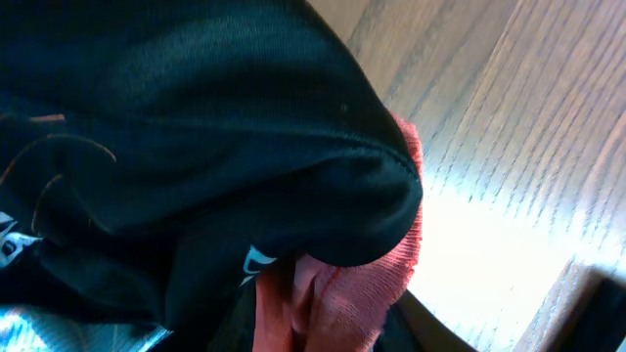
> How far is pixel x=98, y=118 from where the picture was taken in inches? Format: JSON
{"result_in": 3.9}
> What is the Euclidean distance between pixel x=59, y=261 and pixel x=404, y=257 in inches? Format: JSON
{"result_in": 4.4}
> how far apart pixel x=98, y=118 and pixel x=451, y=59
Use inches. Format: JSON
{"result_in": 5.1}
